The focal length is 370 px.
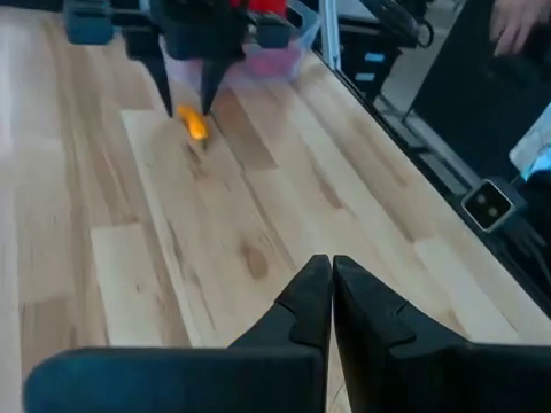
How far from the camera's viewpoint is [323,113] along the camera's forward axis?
474 mm

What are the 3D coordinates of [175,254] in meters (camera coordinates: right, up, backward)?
(-0.074, -0.035, -0.280)

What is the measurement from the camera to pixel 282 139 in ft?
1.355

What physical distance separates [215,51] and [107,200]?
0.476 ft

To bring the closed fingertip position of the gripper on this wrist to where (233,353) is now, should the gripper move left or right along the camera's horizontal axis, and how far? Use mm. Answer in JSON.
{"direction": "left", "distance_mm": 21}

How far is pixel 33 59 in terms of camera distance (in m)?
0.395

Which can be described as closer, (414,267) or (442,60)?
(414,267)

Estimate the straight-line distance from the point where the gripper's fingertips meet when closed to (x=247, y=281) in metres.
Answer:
0.179

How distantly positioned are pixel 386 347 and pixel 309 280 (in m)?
0.030

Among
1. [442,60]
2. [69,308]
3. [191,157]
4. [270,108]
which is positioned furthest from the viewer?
[442,60]

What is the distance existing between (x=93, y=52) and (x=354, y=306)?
1.521 ft

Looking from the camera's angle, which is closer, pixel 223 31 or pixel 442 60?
pixel 223 31

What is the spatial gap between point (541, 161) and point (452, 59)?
0.782m

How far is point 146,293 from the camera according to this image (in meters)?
0.255

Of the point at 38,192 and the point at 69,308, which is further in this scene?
the point at 38,192

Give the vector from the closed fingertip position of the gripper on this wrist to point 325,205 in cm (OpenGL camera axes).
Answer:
(3.1, 2.1, -24.9)

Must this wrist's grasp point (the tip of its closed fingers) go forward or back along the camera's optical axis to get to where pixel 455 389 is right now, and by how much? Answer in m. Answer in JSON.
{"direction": "back", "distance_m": 0.071}

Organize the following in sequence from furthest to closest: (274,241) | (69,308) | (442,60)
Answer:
(442,60) → (274,241) → (69,308)

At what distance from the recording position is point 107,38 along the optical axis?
0.972 feet

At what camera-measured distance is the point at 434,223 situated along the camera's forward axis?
38.1cm

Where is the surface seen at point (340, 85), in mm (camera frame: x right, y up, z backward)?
(96, 178, -541)

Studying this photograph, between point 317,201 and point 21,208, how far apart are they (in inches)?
9.34

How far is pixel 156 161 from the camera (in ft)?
1.118

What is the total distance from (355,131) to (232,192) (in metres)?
0.204

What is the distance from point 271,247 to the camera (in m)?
0.307

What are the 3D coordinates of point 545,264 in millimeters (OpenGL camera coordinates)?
(265, -57, -344)

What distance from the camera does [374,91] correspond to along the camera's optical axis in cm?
76.9
